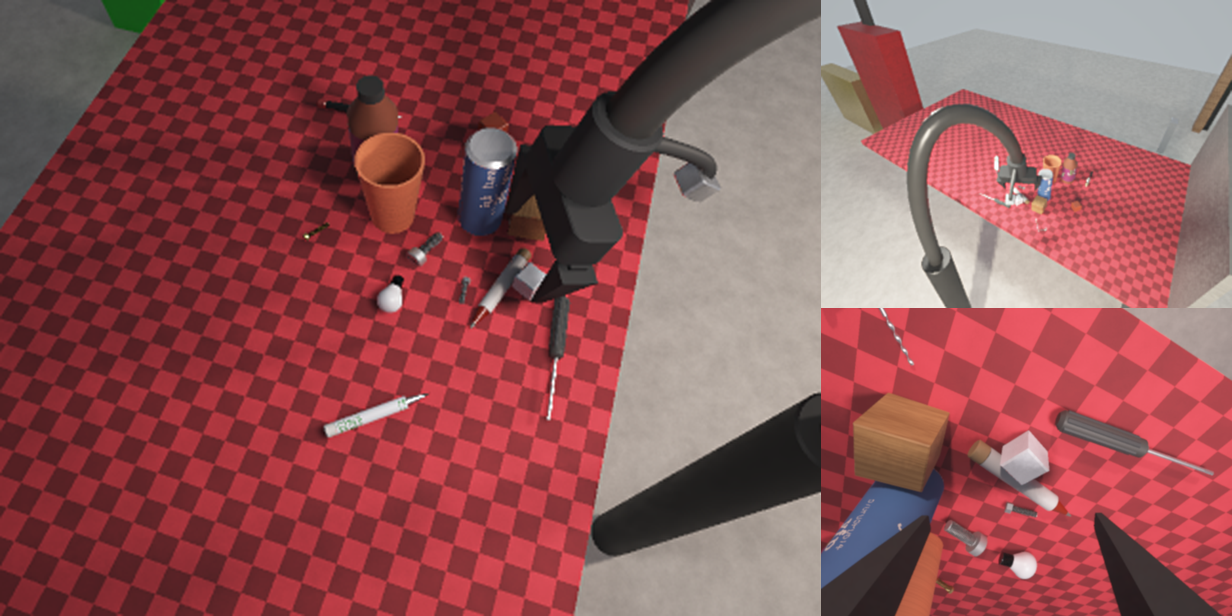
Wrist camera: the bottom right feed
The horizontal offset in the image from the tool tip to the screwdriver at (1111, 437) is 71 mm right.
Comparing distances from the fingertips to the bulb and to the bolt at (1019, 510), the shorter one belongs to the bolt.
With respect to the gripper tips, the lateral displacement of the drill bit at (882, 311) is 73 mm left.
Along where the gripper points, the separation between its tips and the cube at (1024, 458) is 27 mm.
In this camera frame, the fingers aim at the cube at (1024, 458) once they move up.
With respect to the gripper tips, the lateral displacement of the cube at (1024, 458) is 8 mm right.
